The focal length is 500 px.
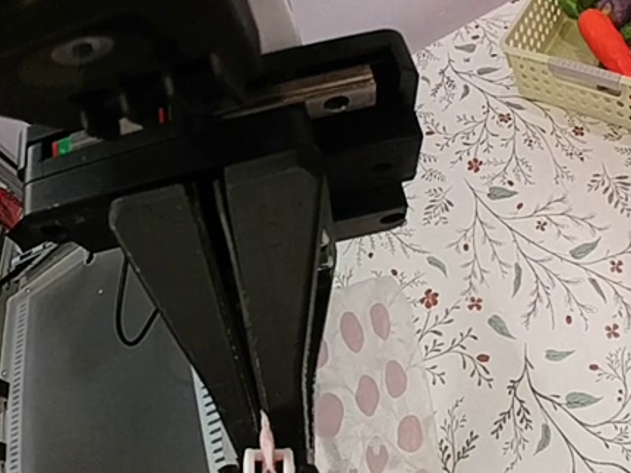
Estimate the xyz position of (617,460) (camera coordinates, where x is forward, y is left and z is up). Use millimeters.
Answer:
(322, -244, -176)

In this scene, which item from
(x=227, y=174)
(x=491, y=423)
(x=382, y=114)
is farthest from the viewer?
(x=491, y=423)

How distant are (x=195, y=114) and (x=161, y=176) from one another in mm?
16

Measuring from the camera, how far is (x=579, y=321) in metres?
0.397

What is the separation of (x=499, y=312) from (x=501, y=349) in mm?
35

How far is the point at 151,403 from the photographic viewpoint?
1.804 ft

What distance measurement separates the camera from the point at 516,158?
0.514 metres

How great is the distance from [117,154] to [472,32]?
2.187 ft

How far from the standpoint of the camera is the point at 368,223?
5.86 inches

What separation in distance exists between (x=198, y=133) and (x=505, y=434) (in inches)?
14.94

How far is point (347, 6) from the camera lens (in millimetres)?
654

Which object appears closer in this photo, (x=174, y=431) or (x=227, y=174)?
(x=227, y=174)

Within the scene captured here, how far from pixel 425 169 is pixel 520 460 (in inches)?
13.08

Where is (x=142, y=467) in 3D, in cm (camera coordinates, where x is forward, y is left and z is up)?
(50.5, 19.2, -26.7)

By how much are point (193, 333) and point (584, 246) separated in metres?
0.433

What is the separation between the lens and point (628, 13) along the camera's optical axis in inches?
19.20

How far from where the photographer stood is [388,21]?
2.254 ft

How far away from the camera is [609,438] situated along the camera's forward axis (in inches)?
13.15

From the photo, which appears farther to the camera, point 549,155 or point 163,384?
point 163,384

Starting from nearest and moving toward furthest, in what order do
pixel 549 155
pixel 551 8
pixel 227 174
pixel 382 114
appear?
pixel 227 174, pixel 382 114, pixel 549 155, pixel 551 8

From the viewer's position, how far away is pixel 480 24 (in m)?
0.650

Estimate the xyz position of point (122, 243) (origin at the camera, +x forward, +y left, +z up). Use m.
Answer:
(0.099, 0.040, -0.002)

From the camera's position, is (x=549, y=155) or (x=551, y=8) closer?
(x=549, y=155)
